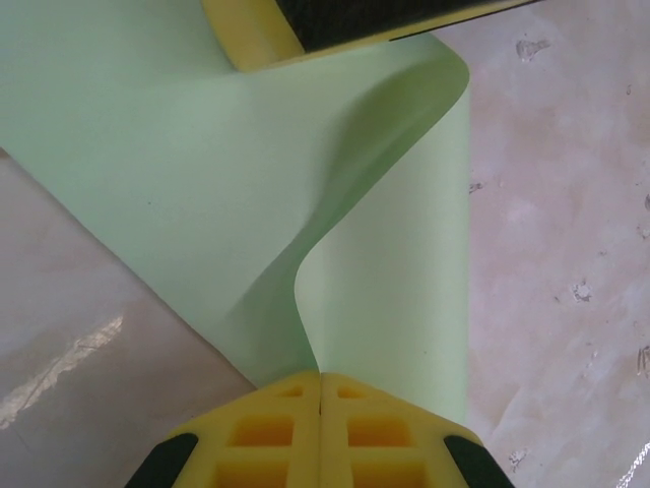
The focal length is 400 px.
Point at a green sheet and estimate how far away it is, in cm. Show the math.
Pixel: (229, 183)
Endpoints: (22, 165), (466, 231)
Span in pixels = √((466 − 22)² + (231 − 165)²) = 449 px
Physical span ≈ 10.6 cm
Depth = focal length × physical span ÷ span in pixels = 400 × 10.6 ÷ 449 = 9.4 cm
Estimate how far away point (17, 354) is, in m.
0.080
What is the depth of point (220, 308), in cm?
9.2
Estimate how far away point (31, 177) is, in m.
0.082
